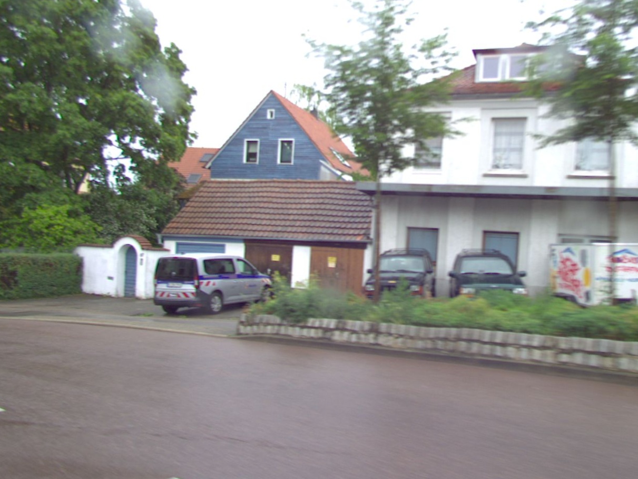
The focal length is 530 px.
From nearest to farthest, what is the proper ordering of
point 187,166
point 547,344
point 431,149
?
point 547,344 → point 431,149 → point 187,166

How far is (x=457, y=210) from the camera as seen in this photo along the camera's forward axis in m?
17.0

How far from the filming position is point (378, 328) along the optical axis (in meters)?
8.15

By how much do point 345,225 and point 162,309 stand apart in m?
6.84

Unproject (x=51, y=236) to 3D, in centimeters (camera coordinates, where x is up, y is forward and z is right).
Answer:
(7, 2228, -1044)

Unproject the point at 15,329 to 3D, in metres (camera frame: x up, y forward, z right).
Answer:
(-1.89, 12.04, -6.42)

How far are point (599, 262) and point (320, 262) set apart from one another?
9.72 m

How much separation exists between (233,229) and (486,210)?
31.7 feet

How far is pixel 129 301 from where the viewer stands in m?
20.1

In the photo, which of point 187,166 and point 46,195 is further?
point 187,166

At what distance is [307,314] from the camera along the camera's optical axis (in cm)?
919

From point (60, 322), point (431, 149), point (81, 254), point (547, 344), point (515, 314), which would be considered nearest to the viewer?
point (547, 344)

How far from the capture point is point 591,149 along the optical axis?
52.0 feet

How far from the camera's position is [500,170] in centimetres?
1674

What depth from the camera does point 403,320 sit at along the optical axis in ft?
26.4

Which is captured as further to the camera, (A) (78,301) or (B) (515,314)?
(A) (78,301)

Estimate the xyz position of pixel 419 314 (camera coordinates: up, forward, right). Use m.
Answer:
(-1.11, 7.83, 1.53)

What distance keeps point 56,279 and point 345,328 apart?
1617cm

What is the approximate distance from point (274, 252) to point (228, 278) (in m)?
3.67

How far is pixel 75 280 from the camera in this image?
21861mm

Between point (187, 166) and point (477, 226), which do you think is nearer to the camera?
point (477, 226)

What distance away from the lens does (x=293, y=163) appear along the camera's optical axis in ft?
110

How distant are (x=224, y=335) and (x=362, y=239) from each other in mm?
9015
